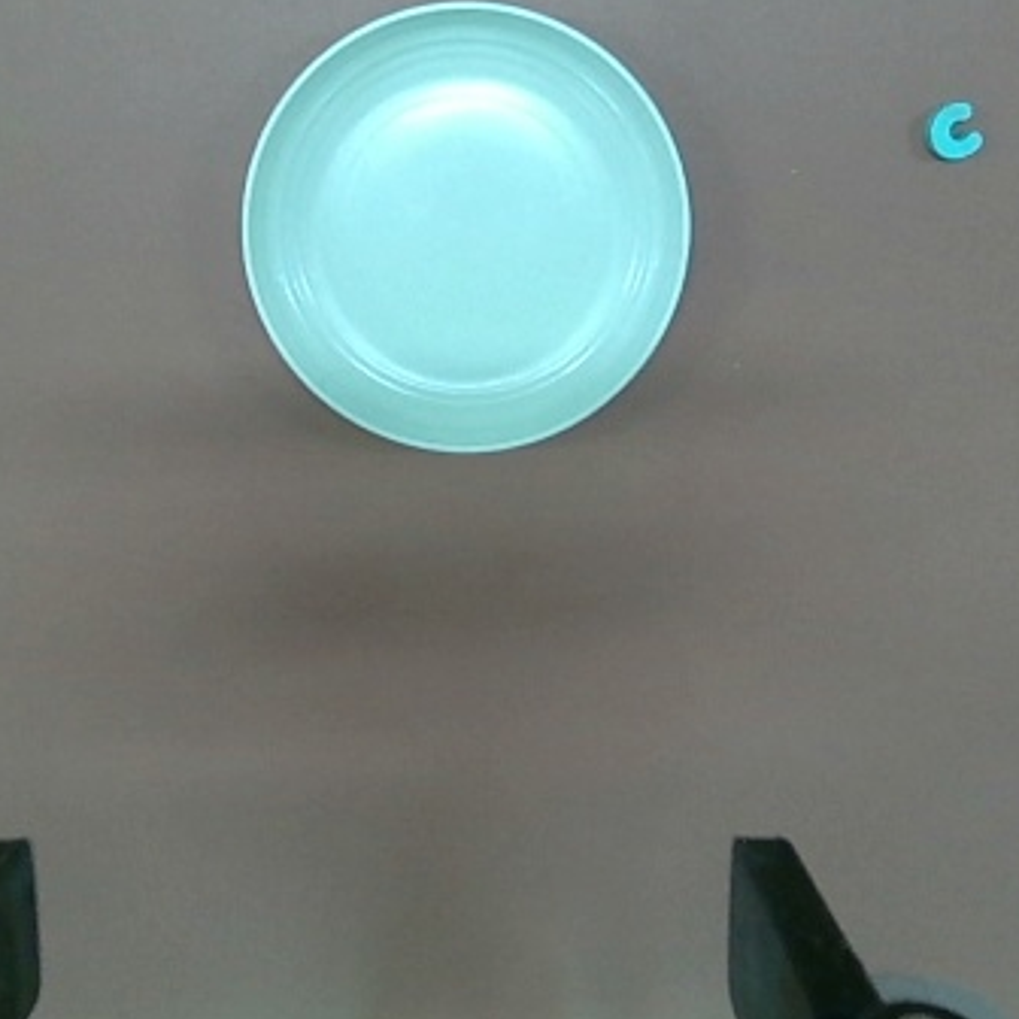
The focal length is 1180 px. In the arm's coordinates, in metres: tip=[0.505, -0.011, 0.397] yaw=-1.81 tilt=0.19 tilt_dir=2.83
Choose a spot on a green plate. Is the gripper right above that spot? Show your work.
Green plate: pixel (468, 192)
Going straight down, the gripper lands at: (449, 316)
Offset right in the image ≈ 0.010 m
Offset up in the image ≈ 0.056 m
Image right, in the arm's axes = (cos(yaw), sin(yaw)) = (cos(-1.81), sin(-1.81)) = (-0.237, -0.972)
Image up, in the arm's axes = (-sin(yaw), cos(yaw)) = (0.972, -0.237)
Move = offset right * image right + offset up * image up = 0.010 * (-0.237, -0.972) + 0.056 * (0.972, -0.237) = (0.052, -0.023) m
Goal = tip + move = (0.505, -0.011) + (0.052, -0.023) = (0.557, -0.034) m
Length of the move = sqrt(0.052^2 + (-0.023)^2) = 0.057 m
Lined up (within 0.02 m)? 0.057 >= 0.02, so no
